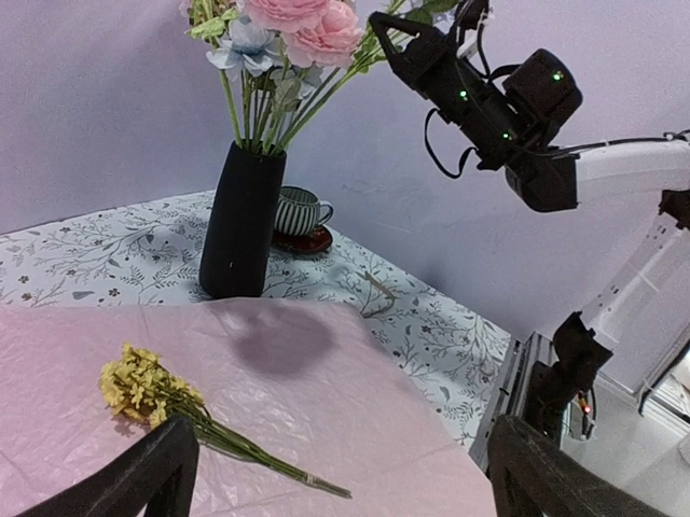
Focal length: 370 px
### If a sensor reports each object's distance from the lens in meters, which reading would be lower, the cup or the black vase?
the black vase

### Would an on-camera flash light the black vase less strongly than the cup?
no

